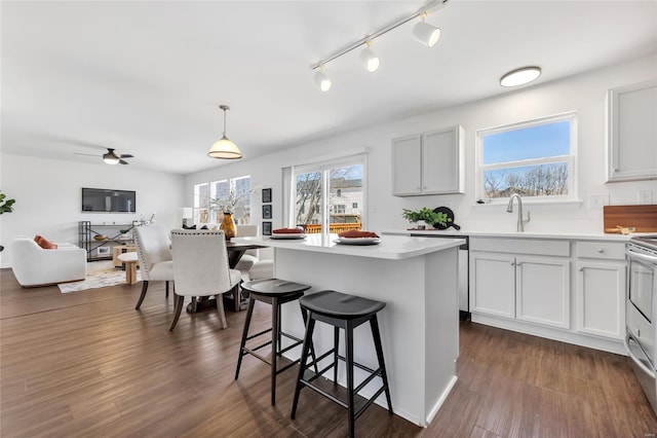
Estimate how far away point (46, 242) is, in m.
4.611
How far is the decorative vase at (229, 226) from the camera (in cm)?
328.3
